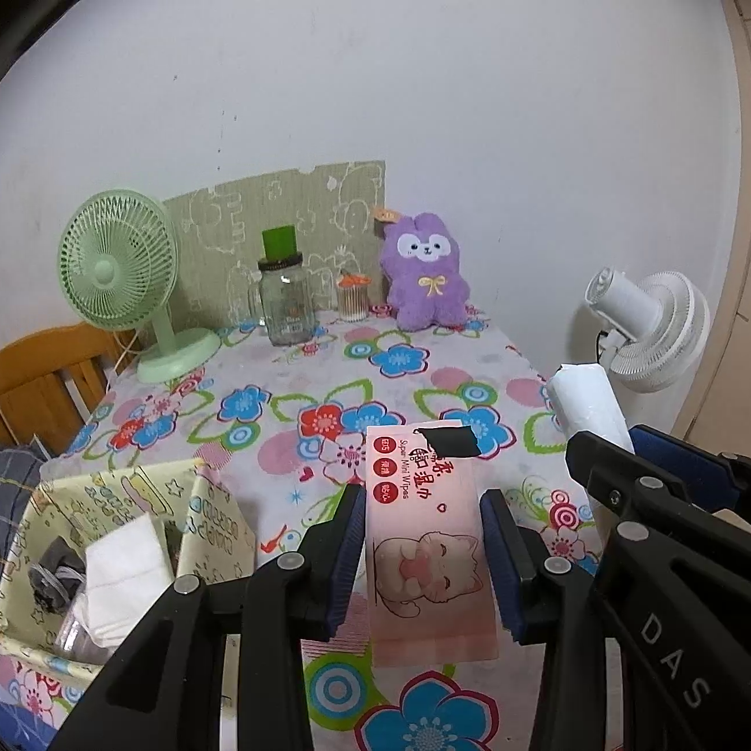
**If the robot visits the purple plush toy first and then the tissue pack, which way does it travel between them, left or right?**
right

**Looking at a see-through print of this image from behind, is the purple plush toy to the left or right of the tissue pack?**
right

**Towing the tissue pack and the purple plush toy away from the lens together, is the tissue pack the trailing one?**
yes

**Which of the purple plush toy or the tissue pack could the wrist camera touch with a longer straight move?**
the purple plush toy

